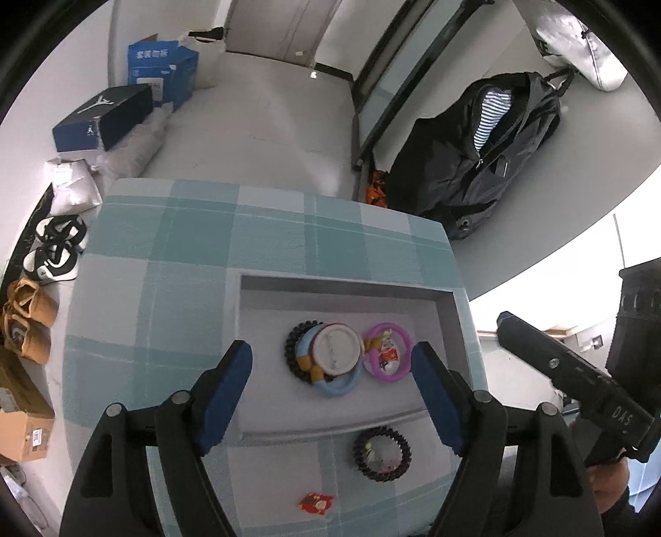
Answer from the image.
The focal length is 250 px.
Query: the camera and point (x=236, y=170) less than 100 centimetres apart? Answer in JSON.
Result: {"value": true}
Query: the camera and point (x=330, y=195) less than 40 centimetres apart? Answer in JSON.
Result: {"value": false}
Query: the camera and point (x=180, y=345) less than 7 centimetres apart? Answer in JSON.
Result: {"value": false}
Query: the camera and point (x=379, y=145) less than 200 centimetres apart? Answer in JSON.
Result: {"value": true}
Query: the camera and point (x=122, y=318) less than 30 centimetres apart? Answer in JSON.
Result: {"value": true}
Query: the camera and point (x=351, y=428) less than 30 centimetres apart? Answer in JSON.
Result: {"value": true}
